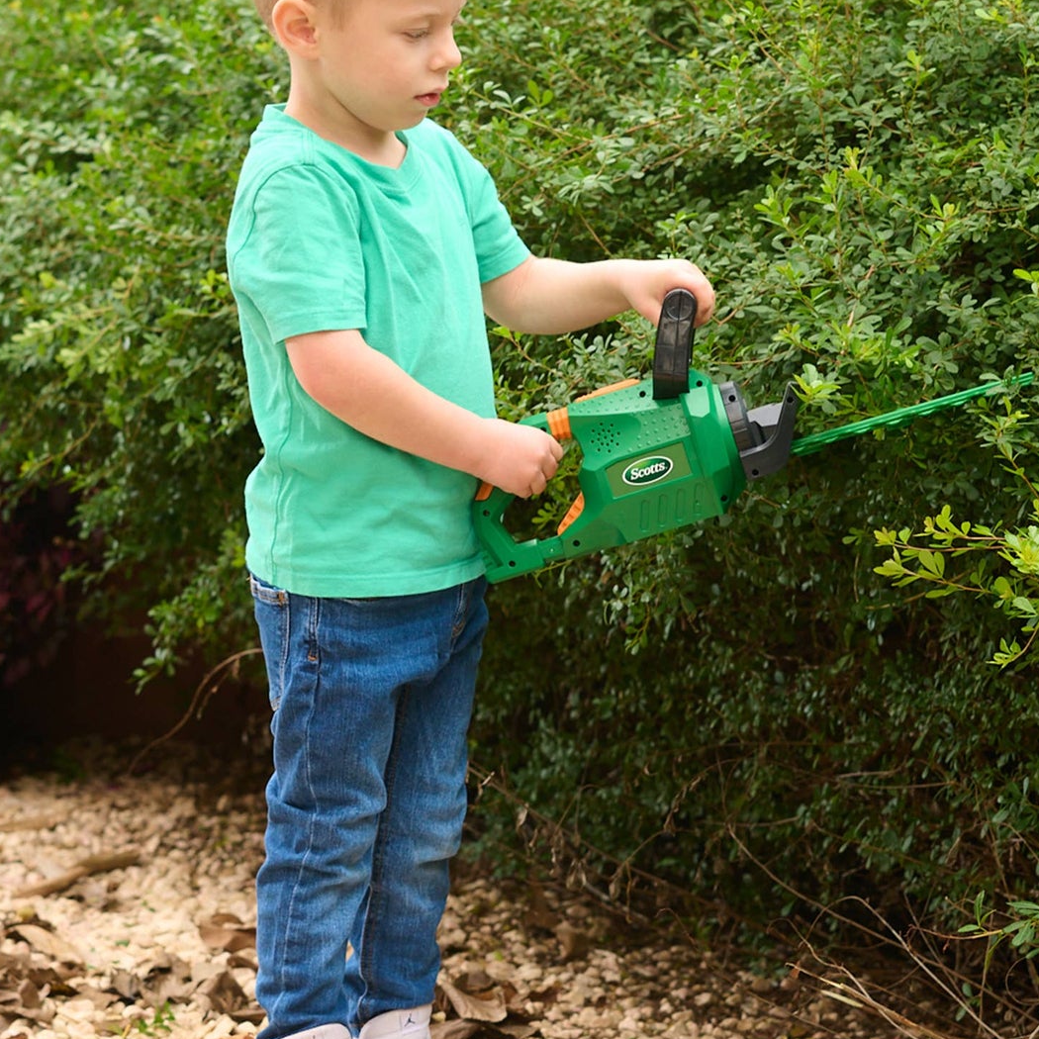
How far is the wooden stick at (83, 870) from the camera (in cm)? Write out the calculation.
Edges: (17, 896), (137, 850)
Physical size ≈ 28.3 cm
Size in the image = √((137 - 17)² + (896 - 850)²) = 129 px
Focal length ≈ 1580 px
Depth = focal length × physical size / size in the image = 1580 × 28.3 / 129 = 346.6 cm
